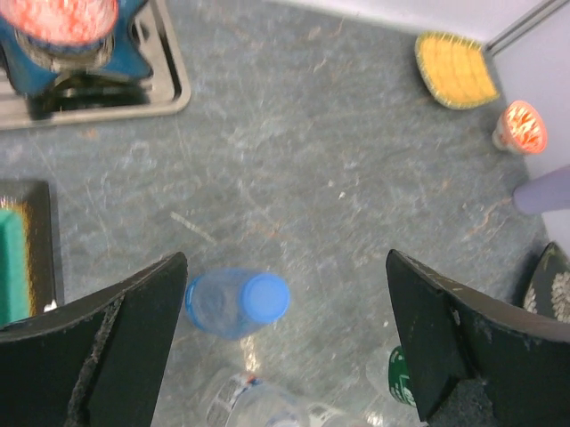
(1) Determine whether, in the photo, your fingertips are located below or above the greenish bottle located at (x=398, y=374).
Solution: above
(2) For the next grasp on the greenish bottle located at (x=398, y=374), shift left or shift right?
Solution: right
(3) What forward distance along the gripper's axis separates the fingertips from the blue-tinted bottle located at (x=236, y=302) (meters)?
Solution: 0.022 m
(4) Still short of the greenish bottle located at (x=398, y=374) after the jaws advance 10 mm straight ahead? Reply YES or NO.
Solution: YES
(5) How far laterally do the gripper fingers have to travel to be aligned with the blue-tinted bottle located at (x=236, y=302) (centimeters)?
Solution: left by 3.4 cm
